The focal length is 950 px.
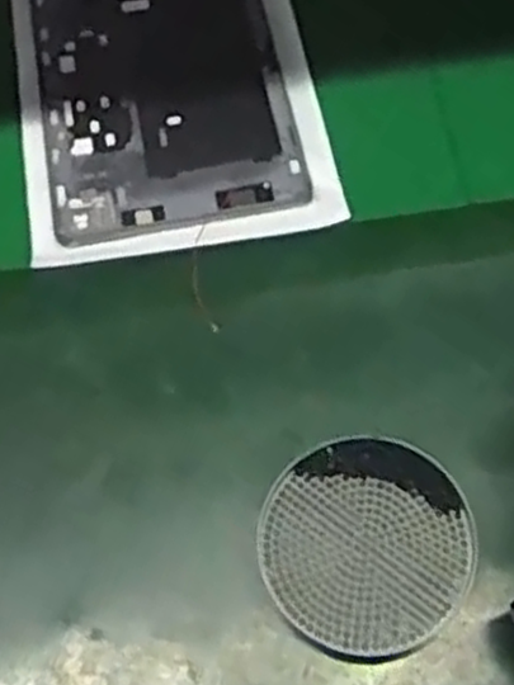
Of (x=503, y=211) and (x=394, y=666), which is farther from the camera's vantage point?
(x=503, y=211)

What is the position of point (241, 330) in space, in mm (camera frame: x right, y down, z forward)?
(-9, -7, 559)

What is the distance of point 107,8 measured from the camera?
0.70 metres

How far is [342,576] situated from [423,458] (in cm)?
7.7

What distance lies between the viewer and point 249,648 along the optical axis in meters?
0.49

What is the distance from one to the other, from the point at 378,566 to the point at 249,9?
0.41 meters

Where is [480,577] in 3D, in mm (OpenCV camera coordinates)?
(121, 127, 511)

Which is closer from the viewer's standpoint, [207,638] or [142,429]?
[207,638]

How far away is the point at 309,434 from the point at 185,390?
0.255 feet

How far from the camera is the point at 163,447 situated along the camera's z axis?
0.54m

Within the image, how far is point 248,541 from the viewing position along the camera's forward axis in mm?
506

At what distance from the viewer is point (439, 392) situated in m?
0.53

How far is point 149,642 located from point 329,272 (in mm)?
234

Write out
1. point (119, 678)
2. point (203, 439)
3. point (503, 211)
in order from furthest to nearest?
point (503, 211)
point (203, 439)
point (119, 678)

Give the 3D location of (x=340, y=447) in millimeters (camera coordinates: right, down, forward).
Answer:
(46, 58, 523)

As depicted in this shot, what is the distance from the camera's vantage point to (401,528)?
20.07 inches

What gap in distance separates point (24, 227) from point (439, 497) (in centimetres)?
30.9

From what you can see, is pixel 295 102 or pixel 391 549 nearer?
pixel 391 549

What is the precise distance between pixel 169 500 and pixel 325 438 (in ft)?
0.30

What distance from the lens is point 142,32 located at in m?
0.69

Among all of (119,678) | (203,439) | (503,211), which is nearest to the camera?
(119,678)

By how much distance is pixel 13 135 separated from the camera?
2.128 feet

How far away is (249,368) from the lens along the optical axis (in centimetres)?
54.7
